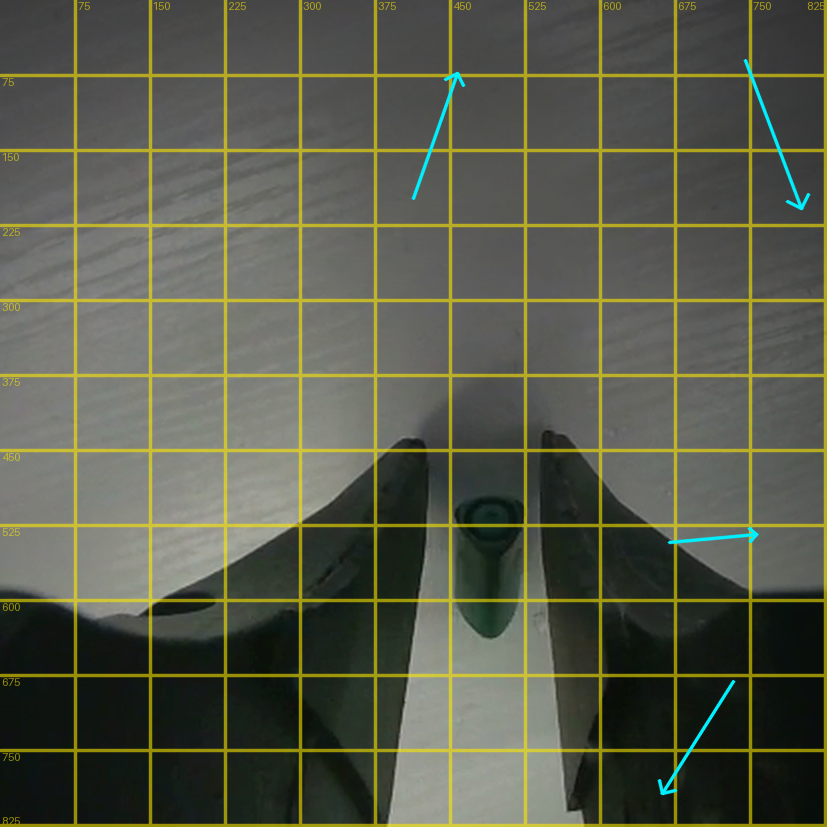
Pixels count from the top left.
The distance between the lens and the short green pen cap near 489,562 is 15 cm.
